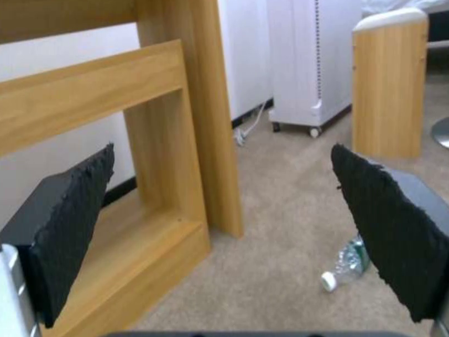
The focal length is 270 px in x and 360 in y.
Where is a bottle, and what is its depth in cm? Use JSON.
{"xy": [349, 263], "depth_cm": 61.6}
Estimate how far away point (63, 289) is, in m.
0.085
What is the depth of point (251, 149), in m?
1.419
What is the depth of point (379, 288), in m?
0.593
